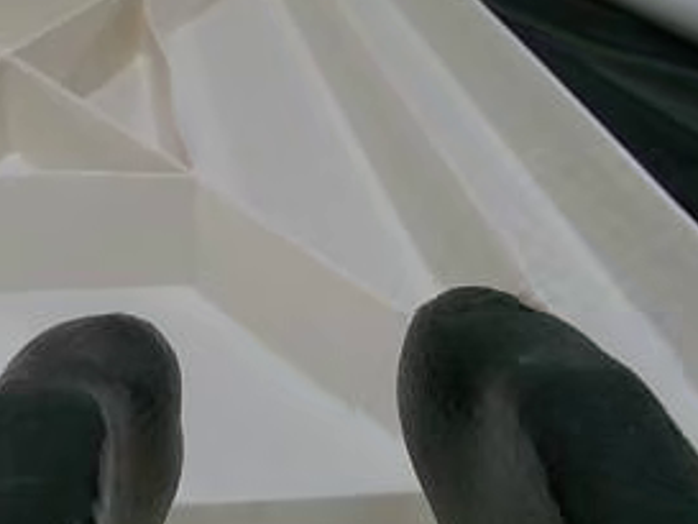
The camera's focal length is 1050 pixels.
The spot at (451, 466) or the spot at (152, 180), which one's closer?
The closer one is the spot at (451, 466).
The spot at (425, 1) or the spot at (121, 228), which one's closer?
The closer one is the spot at (121, 228).
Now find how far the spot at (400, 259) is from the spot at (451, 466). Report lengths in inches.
That's roughly 7.3 inches.
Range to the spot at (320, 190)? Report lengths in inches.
11.9 inches, roughly.
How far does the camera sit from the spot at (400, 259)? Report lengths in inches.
Depth: 10.8 inches.
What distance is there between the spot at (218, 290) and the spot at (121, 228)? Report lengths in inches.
It's about 1.0 inches.
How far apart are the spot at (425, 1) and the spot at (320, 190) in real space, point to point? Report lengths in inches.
approx 5.2 inches
